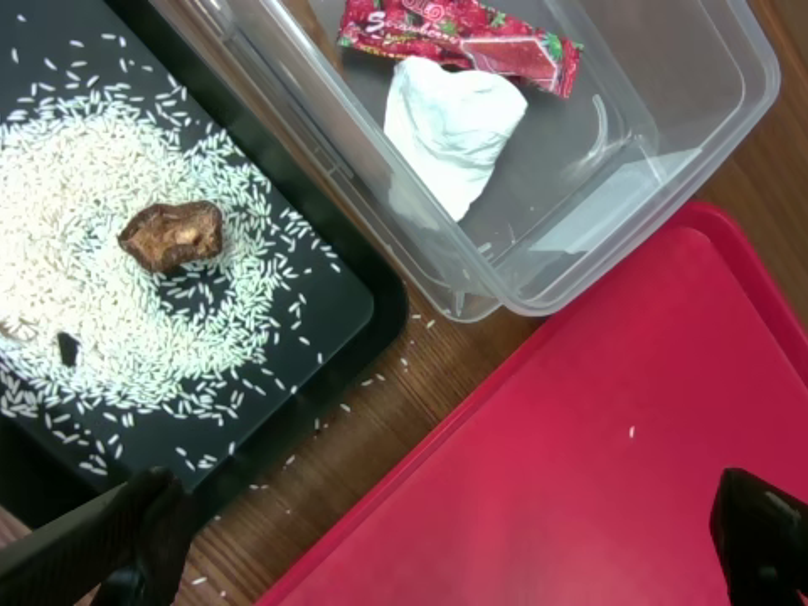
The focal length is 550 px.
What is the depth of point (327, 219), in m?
0.292
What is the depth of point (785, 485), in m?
0.397
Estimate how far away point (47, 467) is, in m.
0.254
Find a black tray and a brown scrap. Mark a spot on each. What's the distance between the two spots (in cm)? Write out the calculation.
Black tray: pixel (318, 303), depth ≈ 29.4 cm
Brown scrap: pixel (170, 233), depth ≈ 25.2 cm
Difference across the image ≈ 6.7 cm
Depth difference = 29.4 - 25.2 = 4.2 cm
Total distance = √(difference across the image² + depth difference²) = √(6.7² + 4.2²) = 7.9 cm
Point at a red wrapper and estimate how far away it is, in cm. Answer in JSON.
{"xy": [460, 39], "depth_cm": 29.9}
